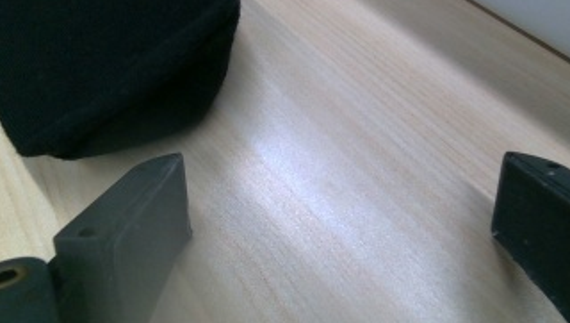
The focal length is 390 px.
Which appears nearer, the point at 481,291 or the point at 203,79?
the point at 481,291

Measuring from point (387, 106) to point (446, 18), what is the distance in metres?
0.04

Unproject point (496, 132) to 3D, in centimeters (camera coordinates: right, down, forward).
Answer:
(6.3, -0.8, 11.2)

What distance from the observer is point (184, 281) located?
99mm

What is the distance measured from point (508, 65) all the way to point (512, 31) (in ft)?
0.05

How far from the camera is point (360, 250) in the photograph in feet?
0.33

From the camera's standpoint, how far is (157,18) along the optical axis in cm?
12.5

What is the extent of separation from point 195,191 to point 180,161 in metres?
0.02

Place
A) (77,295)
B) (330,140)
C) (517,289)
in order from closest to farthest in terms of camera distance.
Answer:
(77,295)
(517,289)
(330,140)

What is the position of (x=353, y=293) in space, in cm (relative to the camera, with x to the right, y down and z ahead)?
(1.7, 3.2, 9.5)

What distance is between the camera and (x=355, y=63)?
0.13 m

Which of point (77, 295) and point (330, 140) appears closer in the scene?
point (77, 295)

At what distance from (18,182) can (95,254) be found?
7.4 cm

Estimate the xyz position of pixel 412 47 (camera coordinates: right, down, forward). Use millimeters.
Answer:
(43, -39, 129)

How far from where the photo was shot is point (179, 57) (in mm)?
109

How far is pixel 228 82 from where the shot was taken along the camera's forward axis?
128mm

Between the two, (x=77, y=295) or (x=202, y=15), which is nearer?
(x=77, y=295)

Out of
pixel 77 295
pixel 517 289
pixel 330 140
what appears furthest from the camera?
pixel 330 140

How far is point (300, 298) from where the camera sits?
0.10 meters

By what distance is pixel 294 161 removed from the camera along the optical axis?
112 mm

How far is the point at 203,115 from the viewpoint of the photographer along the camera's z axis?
0.400ft

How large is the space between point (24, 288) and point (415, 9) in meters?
0.14

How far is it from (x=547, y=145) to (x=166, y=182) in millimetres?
105
